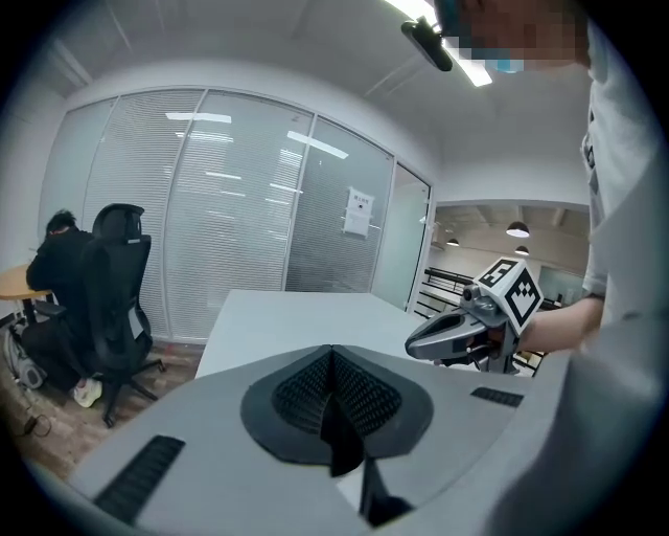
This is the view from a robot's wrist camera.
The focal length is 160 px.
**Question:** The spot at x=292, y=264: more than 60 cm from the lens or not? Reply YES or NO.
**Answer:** YES.

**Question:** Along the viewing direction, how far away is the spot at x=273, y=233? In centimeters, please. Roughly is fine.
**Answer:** 131 cm.

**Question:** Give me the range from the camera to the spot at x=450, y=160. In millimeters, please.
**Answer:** 2020 mm.

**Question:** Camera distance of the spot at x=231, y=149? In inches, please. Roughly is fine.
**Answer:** 39 in.

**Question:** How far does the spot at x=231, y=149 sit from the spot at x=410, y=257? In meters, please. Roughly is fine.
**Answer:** 2.50 m.

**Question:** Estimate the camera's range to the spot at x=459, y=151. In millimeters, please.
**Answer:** 1842 mm.

